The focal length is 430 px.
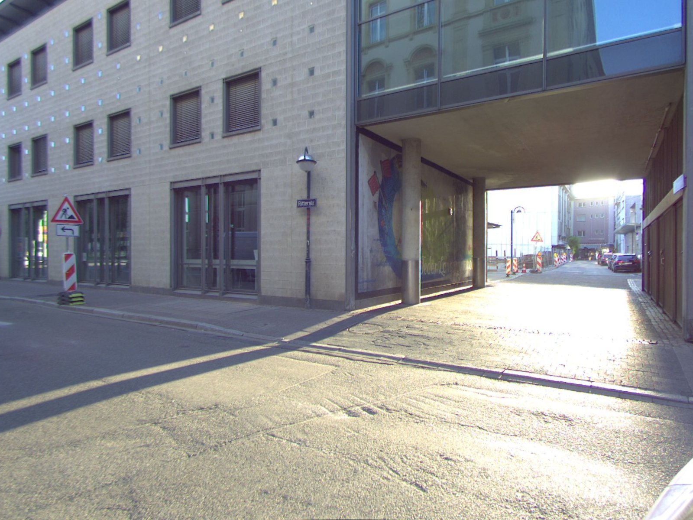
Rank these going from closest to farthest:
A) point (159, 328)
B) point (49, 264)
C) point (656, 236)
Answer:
point (159, 328) < point (656, 236) < point (49, 264)

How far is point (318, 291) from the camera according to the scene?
33.9 ft

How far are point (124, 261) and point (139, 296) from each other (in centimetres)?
289

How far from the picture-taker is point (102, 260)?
1611 cm

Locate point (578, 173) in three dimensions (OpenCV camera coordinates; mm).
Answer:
(8982, -3220, 16515)

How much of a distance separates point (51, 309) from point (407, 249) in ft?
31.0

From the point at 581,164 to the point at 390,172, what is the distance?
26.1ft

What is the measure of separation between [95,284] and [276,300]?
8.80m

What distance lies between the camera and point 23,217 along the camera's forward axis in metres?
19.1

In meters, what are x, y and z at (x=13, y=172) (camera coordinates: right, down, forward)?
(-15.38, -3.91, 20.00)

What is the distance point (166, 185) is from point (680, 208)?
1334 centimetres

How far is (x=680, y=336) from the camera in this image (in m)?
6.92

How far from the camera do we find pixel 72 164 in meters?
16.6

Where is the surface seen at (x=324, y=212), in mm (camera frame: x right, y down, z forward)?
(-531, -1075, 10248)

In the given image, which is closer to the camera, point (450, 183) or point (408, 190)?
point (408, 190)

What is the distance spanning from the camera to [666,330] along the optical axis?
7371 millimetres

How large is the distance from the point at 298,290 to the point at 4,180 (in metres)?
17.9

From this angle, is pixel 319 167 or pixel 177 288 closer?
pixel 319 167

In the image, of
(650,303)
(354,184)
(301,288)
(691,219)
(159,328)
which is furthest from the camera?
(650,303)

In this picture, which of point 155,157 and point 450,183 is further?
point 450,183

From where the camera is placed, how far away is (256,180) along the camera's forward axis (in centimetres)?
1166

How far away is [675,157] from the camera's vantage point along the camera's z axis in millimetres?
9312

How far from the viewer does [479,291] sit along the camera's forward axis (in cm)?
1451
